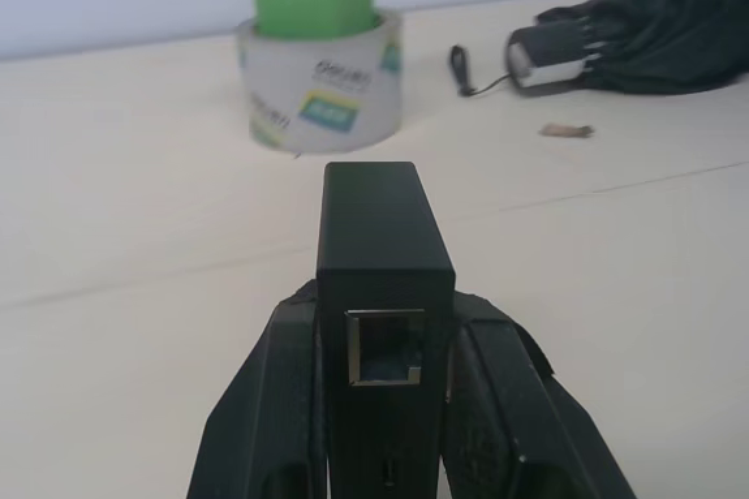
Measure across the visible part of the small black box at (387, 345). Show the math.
Real size ≈ 1.9 cm
Edge pixels: (322, 345), (447, 345)
Size in pixels = 447 - 322 = 125 px
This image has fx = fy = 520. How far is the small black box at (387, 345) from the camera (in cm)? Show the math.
Depth = focal length × real size / size in pixels = 520 × 1.9 / 125 = 7.9 cm
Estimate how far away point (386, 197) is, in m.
0.10
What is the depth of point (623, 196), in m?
0.24
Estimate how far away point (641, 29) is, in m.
0.33
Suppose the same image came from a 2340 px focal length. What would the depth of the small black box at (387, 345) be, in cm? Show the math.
Depth = focal length × real size / size in pixels = 2340 × 1.9 / 125 = 35.6 cm
